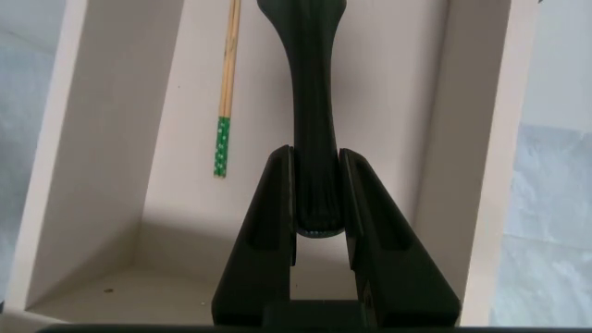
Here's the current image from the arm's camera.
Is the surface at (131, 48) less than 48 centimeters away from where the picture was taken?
yep
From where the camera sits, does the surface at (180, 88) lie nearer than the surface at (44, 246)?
nope
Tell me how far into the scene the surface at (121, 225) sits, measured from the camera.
roughly 33.8 centimeters
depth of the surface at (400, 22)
roughly 36.2 centimeters
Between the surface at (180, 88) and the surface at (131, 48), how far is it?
roughly 7.7 centimeters
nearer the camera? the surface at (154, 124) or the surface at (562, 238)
the surface at (154, 124)
